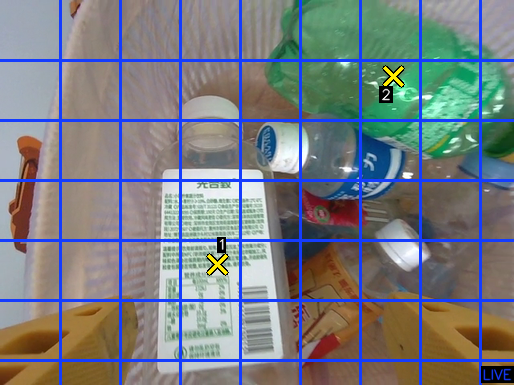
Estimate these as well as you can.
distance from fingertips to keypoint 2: 4.5 inches
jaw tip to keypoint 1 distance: 2.3 inches
